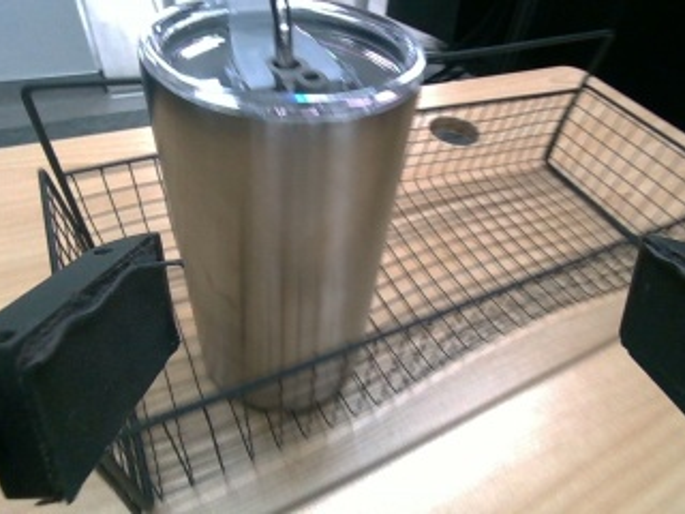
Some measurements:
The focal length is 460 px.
Question: Is the basket located at column 581, row 180 at less than 90 centimetres from the camera? Return a boolean. Write "NOT_FOUND" for anything that's not in the picture.
Answer: true

